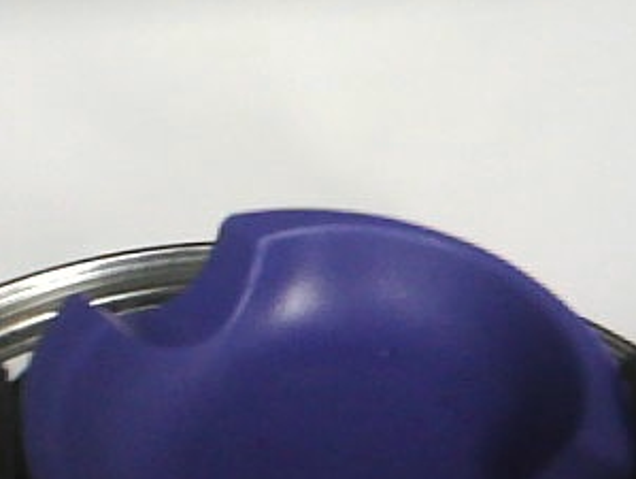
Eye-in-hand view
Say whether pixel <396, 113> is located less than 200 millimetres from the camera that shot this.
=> No.
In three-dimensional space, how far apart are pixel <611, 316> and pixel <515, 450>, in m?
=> About 0.484 metres.
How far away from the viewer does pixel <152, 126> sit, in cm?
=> About 41.2 centimetres.
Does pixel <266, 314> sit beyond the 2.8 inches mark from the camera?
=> Yes.
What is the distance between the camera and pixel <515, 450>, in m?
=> About 0.112 metres.
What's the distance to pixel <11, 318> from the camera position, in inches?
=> About 6.8 inches.
